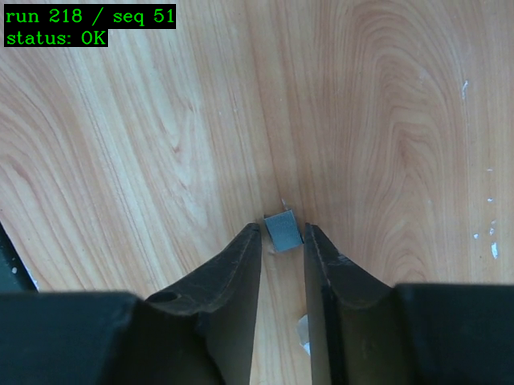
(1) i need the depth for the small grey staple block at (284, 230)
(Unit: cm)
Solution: Approx. 14.9 centimeters.
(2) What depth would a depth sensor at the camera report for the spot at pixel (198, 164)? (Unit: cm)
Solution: Approx. 14.3 centimeters.
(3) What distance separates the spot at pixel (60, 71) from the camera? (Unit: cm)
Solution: Approx. 13.1 centimeters.
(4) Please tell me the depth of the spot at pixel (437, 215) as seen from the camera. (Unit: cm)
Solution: Approx. 15.0 centimeters.
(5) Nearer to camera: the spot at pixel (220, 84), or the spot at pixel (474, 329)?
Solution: The spot at pixel (474, 329).
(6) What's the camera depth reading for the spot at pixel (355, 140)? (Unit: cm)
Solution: Approx. 13.9 centimeters.
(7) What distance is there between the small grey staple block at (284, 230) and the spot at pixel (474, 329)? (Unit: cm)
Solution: Approx. 11.9 centimeters.
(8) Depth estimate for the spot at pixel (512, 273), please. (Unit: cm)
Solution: Approx. 16.0 centimeters.
